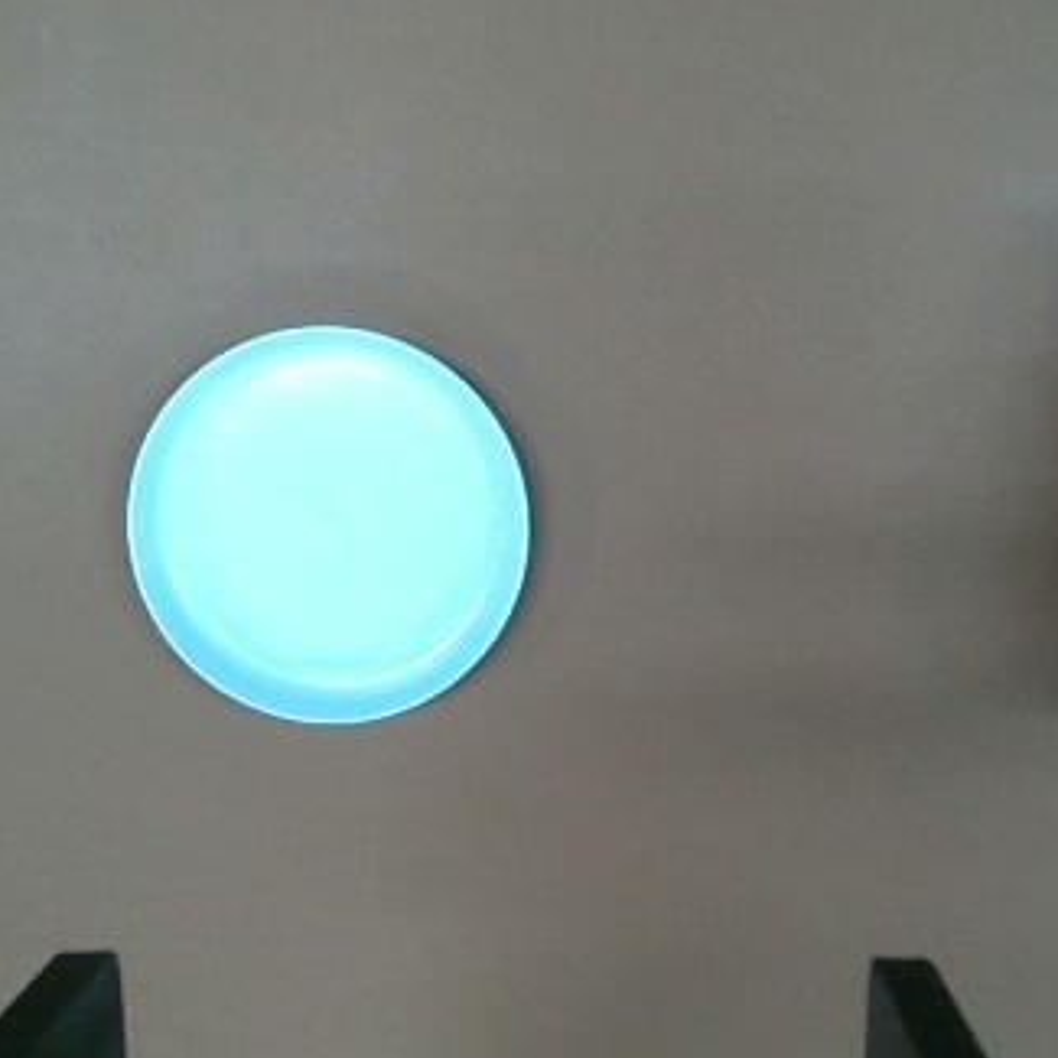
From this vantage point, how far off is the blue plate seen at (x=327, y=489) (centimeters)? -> 59.6 cm
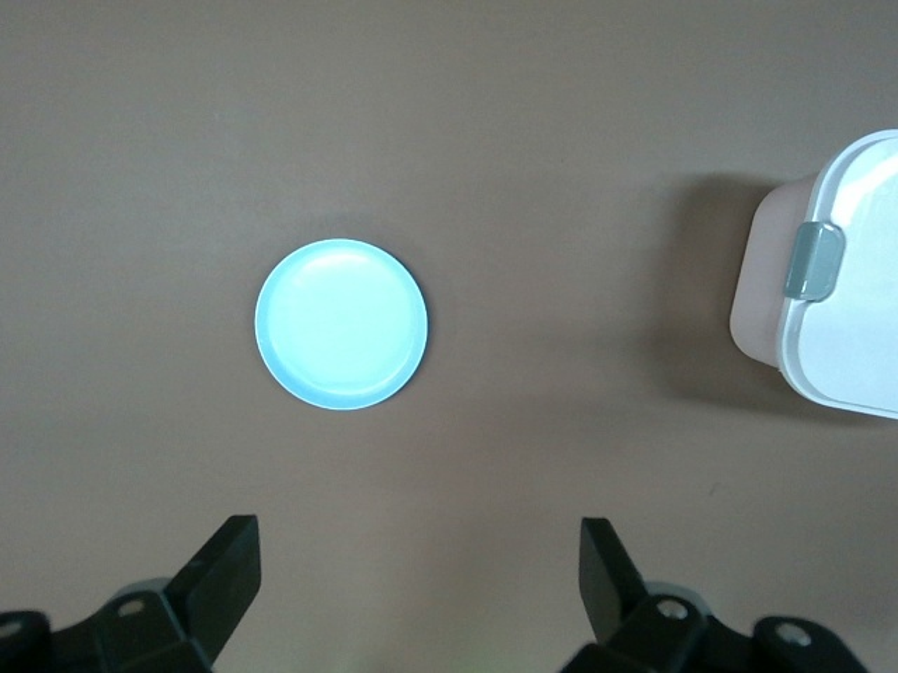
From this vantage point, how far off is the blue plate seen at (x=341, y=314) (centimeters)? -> 59.9 cm
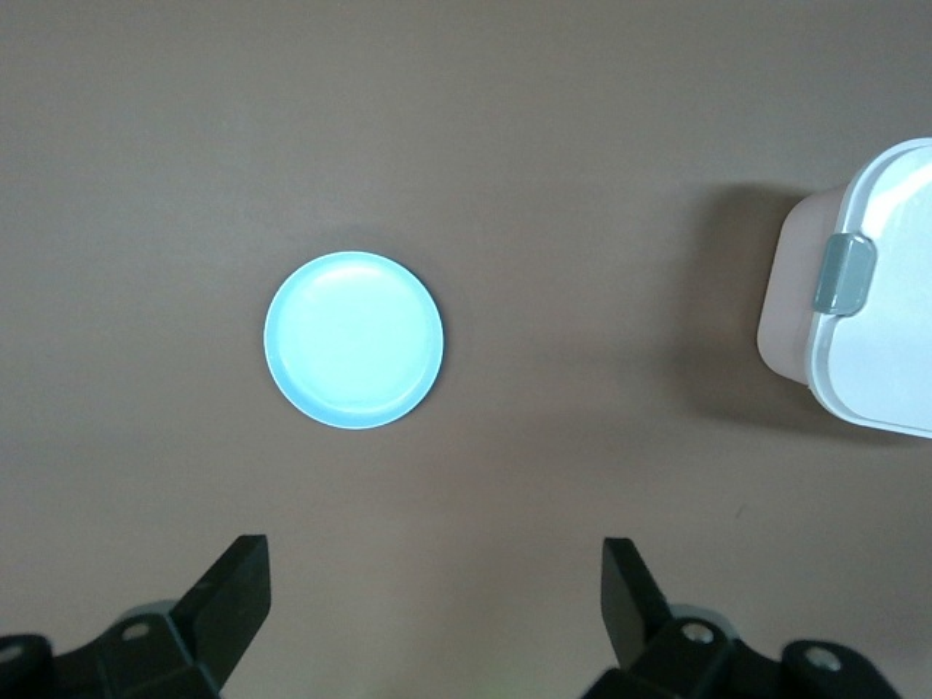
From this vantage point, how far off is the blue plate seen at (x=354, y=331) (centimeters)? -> 59.9 cm
